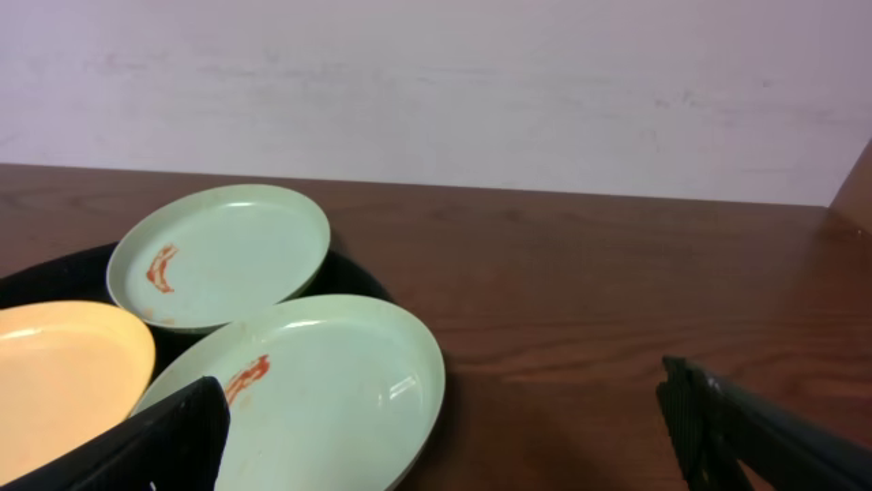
> Suppose two copies of the yellow plate located at (76, 345) slid sideways at the same speed in opposite directions. Which way, right or left, is the one that exits the photo first going?
Left
> To put the black tray located at (68, 278) dead centre, is aiming the camera a bit more to the left the correct fix?
Yes
> Would shoving the yellow plate located at (76, 345) leftward bring it closer to the middle of the picture?
No
